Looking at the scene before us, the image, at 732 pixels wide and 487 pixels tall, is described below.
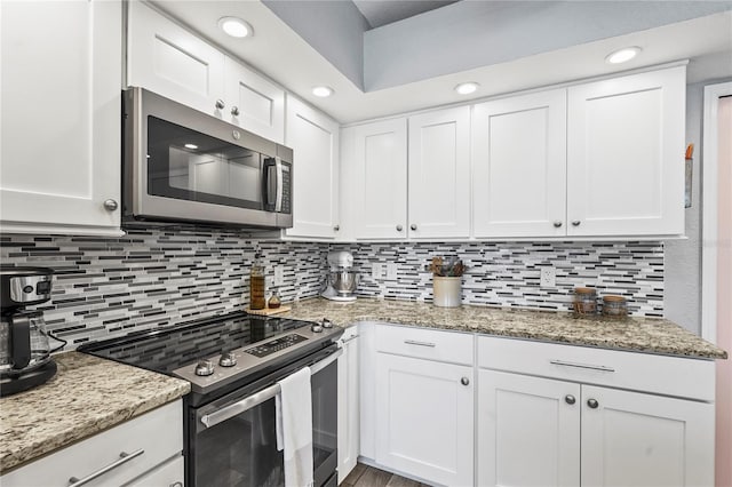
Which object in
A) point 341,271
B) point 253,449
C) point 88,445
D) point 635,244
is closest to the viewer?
point 88,445

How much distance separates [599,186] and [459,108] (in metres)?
0.87

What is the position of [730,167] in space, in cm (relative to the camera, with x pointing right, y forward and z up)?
(187, 177, 39)

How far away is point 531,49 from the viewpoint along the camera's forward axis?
5.09ft

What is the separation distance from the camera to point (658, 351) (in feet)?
4.44

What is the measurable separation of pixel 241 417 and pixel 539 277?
1794 millimetres

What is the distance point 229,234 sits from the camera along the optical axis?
188 cm

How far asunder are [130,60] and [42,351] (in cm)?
93

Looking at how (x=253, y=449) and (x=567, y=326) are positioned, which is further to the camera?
(x=567, y=326)

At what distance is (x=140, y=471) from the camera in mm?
858

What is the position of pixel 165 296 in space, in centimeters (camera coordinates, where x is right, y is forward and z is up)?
(-91, 155, -24)

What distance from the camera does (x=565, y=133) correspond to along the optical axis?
1791mm

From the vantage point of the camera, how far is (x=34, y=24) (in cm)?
92

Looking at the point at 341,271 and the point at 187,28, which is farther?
the point at 341,271

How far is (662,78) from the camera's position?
5.28 feet

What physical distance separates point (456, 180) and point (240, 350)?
1.49m

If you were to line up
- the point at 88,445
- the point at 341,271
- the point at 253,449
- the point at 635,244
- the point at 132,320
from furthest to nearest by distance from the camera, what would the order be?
the point at 341,271
the point at 635,244
the point at 132,320
the point at 253,449
the point at 88,445

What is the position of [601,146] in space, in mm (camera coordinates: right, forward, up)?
(1178, 1721, 485)

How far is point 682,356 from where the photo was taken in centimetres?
133

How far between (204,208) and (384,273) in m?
1.49

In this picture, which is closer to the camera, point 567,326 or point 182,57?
point 182,57

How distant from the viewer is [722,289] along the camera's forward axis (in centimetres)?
177

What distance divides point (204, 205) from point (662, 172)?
2043mm
